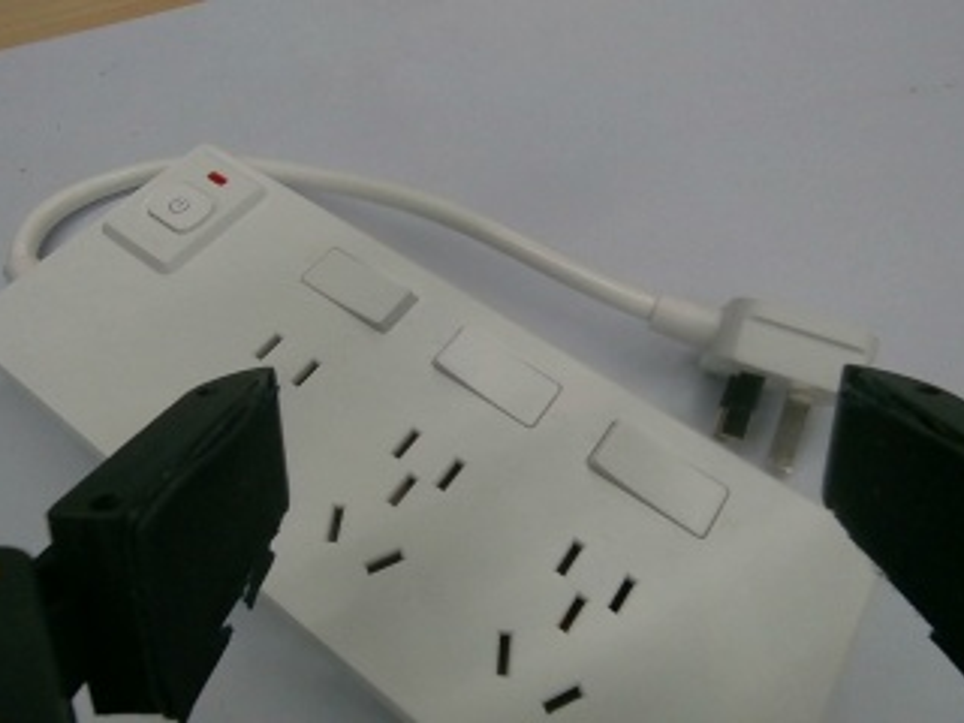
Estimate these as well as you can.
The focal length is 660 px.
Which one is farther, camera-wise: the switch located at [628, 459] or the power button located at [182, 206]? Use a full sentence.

When the switch located at [628, 459] and the power button located at [182, 206] are compared by camera distance, the farther is the power button.

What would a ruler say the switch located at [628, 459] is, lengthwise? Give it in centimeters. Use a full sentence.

The real-world length of the switch located at [628, 459] comes to approximately 2.9 cm.

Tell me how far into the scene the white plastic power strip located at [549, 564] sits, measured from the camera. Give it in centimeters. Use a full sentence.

The white plastic power strip located at [549, 564] has a depth from the camera of 13.6 cm.

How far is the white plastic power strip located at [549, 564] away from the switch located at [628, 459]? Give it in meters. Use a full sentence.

The distance from the white plastic power strip located at [549, 564] to the switch located at [628, 459] is 0.030 m.

